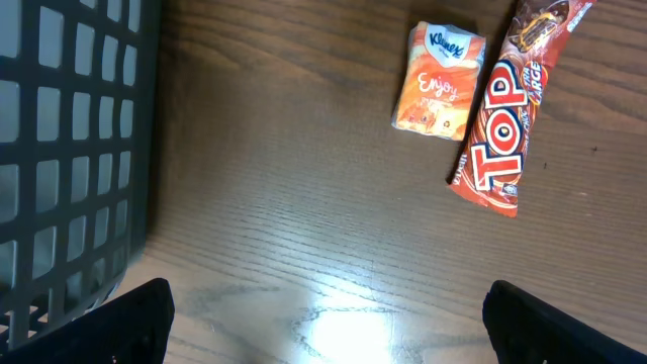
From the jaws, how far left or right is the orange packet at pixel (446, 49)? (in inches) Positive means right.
3.2
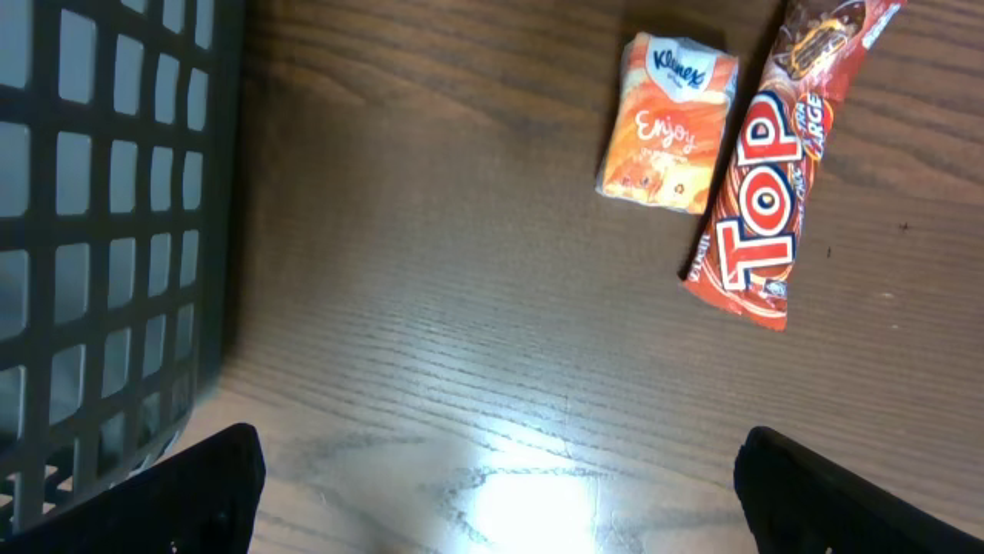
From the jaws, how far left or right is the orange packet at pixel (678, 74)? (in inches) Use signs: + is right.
3.2
